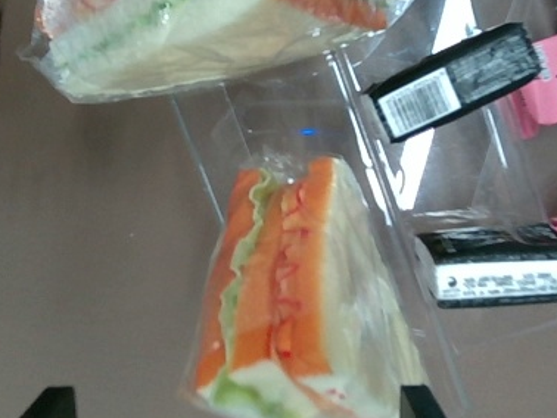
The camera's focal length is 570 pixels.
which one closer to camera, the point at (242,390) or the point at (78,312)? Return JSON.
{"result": "point at (242,390)"}
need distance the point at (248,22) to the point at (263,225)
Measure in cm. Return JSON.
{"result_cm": 8.8}
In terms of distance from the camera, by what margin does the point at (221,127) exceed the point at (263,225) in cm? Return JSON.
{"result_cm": 18.7}
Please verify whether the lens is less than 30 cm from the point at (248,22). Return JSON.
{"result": true}
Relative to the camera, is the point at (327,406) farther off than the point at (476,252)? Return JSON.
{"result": false}
